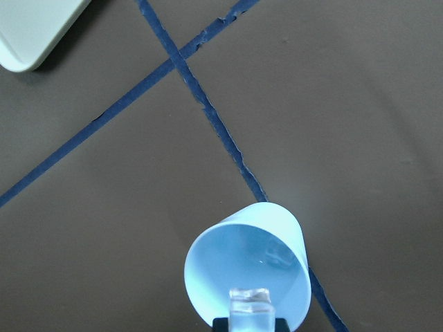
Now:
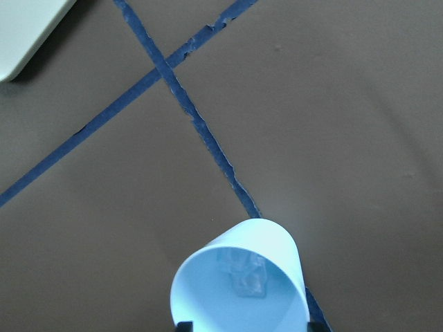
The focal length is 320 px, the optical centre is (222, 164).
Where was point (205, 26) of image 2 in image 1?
[217, 19]
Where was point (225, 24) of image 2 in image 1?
[235, 17]
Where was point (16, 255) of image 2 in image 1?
[38, 234]
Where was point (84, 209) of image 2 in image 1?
[102, 191]
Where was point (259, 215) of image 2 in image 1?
[266, 198]
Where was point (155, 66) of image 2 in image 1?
[169, 56]
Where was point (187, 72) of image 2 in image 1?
[200, 63]
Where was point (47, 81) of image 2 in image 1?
[68, 70]
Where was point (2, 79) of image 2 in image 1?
[26, 68]
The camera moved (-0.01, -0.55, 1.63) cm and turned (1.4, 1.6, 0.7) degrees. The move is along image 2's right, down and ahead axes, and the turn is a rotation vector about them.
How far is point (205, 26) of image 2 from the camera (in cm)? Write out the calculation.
Match in image 1: (217, 19)
Lens distortion: small
Without the rotation = (217, 19) rotated by (-1.4, -1.6, -0.7) degrees = (206, 28)
Shift in y = 28 − 26 = 2 px, too small to triangulate
Depth ≈ 23.9 cm
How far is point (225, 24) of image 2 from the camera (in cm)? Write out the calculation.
Match in image 1: (235, 17)
Lens distortion: small
Without the rotation = (235, 17) rotated by (-1.4, -1.6, -0.7) degrees = (224, 26)
Shift in y = 26 − 24 = 2 px, too small to triangulate
Depth ≈ 23.5 cm
